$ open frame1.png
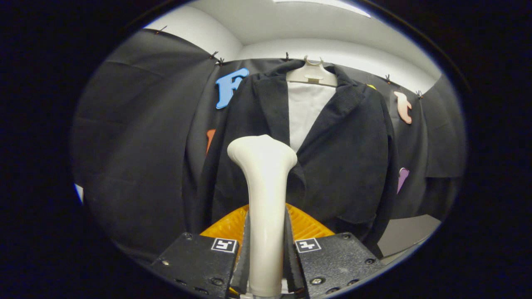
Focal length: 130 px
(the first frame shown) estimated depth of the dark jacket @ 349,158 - 21.1 centimetres.
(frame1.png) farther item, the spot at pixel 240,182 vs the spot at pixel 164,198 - The spot at pixel 164,198.
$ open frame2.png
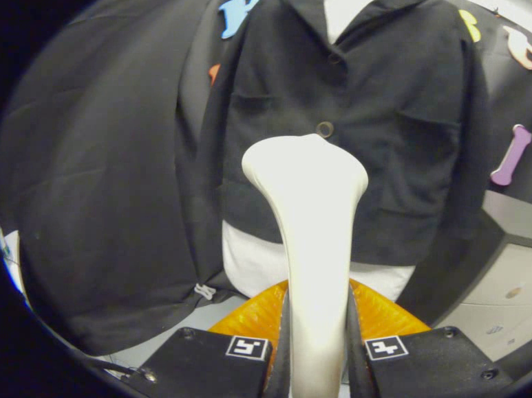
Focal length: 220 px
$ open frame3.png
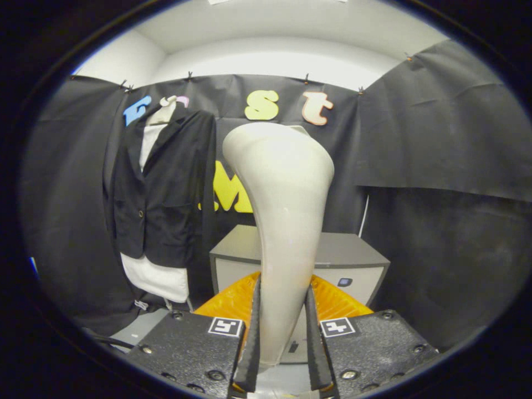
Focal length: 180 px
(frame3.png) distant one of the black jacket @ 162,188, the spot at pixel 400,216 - The spot at pixel 400,216.
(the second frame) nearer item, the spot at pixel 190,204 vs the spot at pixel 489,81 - The spot at pixel 489,81.
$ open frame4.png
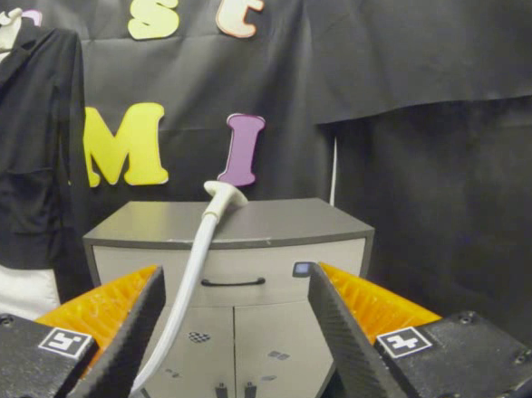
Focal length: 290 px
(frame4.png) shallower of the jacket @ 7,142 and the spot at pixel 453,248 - The jacket @ 7,142.
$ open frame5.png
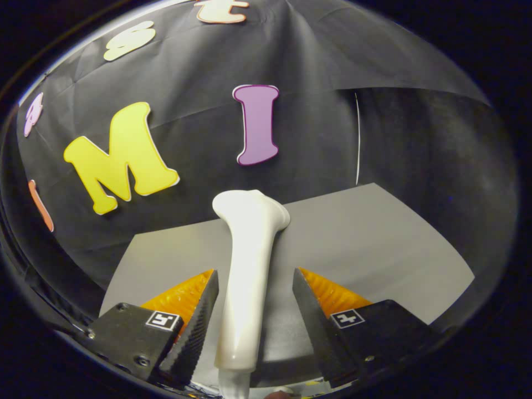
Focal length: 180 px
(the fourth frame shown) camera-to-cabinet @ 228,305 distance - 52.6 centimetres.
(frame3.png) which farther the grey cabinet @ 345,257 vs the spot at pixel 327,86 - The spot at pixel 327,86.
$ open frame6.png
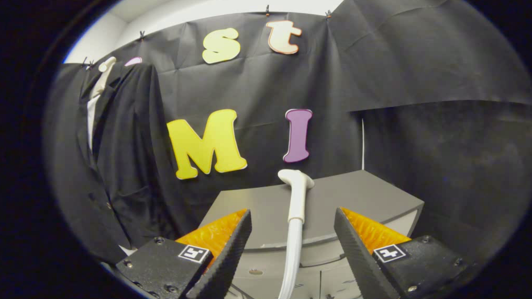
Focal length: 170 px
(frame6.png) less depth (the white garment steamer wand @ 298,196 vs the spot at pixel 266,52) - The white garment steamer wand @ 298,196.
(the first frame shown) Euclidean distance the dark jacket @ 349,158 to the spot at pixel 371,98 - 19.7 centimetres.
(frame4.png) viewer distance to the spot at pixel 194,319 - 52.2 centimetres.
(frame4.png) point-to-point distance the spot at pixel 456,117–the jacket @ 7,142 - 94.7 centimetres.
